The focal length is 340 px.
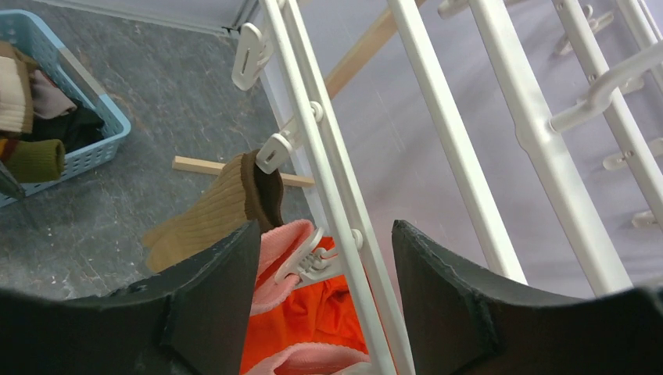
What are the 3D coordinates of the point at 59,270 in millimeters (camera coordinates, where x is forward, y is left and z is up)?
(412, 333, -101)

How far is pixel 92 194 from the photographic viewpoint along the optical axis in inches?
18.44

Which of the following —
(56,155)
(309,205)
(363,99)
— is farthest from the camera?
(309,205)

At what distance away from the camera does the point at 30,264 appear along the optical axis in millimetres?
399

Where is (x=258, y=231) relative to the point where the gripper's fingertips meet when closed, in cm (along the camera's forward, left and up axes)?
(-0.7, 2.8, -0.1)

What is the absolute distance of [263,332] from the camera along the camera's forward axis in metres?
0.478

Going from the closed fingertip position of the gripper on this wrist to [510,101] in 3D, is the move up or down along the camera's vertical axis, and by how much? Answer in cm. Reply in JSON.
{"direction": "up", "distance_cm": 8.0}

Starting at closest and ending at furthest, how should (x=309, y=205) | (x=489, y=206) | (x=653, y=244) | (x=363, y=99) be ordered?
1. (x=489, y=206)
2. (x=653, y=244)
3. (x=363, y=99)
4. (x=309, y=205)

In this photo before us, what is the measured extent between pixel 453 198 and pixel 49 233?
0.544 m

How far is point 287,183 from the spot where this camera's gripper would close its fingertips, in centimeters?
53.2

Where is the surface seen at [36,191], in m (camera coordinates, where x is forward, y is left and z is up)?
(0.428, 0.375, -0.003)

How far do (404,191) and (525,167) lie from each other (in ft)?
0.597

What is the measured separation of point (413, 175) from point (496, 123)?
5.58 inches

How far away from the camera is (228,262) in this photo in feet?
0.332

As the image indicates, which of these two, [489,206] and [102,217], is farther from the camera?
[102,217]

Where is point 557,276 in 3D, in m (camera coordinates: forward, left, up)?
(0.417, -0.283, -0.110)

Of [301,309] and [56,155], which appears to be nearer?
[56,155]

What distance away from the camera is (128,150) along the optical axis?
1.716ft

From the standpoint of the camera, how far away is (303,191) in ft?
2.285

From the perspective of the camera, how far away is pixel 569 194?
8.91 inches

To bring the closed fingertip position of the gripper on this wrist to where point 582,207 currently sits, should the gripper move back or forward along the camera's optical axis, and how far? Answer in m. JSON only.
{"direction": "forward", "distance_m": 0.076}

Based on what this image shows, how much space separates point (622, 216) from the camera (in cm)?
40.5

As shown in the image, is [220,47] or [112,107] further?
[220,47]

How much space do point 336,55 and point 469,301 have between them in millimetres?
620

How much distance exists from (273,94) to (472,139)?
0.455 meters

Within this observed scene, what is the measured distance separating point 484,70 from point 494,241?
1.170 feet

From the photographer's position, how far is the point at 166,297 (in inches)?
2.62
